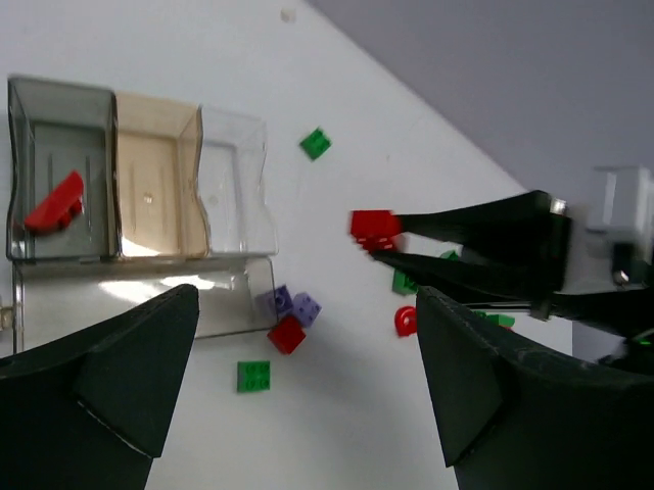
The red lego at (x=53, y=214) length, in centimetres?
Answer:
Maybe 5.8 cm.
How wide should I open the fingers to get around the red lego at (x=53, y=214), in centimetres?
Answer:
My estimate is 2.8 cm.
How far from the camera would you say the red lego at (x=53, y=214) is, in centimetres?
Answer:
Looks like 35.0 cm.
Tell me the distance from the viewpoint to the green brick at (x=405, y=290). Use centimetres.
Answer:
That's 60.4 cm.
